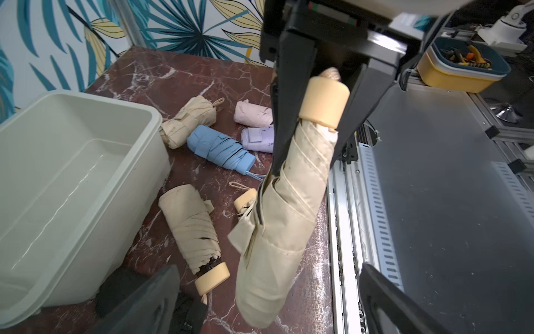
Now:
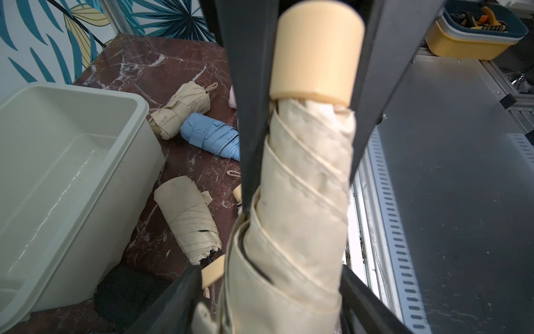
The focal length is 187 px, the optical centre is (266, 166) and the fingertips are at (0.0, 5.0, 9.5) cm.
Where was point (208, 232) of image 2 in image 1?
[209, 240]
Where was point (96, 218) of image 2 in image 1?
[107, 220]
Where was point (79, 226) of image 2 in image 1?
[92, 227]
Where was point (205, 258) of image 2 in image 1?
[205, 265]
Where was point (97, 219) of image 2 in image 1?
[107, 221]
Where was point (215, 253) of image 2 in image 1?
[214, 261]
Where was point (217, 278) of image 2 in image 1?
[216, 284]
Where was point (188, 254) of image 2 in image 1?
[188, 260]
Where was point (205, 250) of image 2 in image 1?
[205, 257]
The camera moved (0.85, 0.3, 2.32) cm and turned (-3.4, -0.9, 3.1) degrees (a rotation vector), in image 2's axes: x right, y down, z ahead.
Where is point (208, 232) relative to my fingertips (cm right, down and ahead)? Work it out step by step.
Same point in image 1: (209, 240)
Lens distortion: small
With the camera's turn undone = (209, 240) rotated by (3.4, 0.9, -3.1) degrees = (217, 230)
Parallax in x = 217 - 208 = 9 px, too small to triangulate
Estimated depth: about 31.6 cm
Right of the camera: about -9.9 cm
Down from the camera: about 10.5 cm
Offset = (right, down, depth) - fingertips = (-9.9, 10.5, 31.6) - (0.0, 5.0, 9.5) = (-9.9, 5.5, 22.1) cm
Is that point where the fingertips would close? no
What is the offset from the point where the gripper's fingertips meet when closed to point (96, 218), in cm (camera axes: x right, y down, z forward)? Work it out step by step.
Same point in image 1: (107, 220)
Lens distortion: small
With the camera's turn undone = (107, 220) rotated by (3.4, 0.9, -3.1) degrees = (117, 216)
Parallax in x = 117 - 96 = 21 px
Pixels from centre = 117 - 266 = -149 px
Depth = (focal length * move right - pixels from centre * move ahead) / parallax = (187 * 0.85 - (-149) * 2.32) / 21 = (158.95 - (-345.68)) / 21 = 504.63 / 21 = 24.0 cm
Right of the camera: about -21.9 cm
Down from the camera: about 6.3 cm
Offset = (right, down, depth) - fingertips = (-21.9, 6.3, 24.0) - (0.0, 5.0, 9.5) = (-21.9, 1.3, 14.5) cm
Is that point where the fingertips would close? no
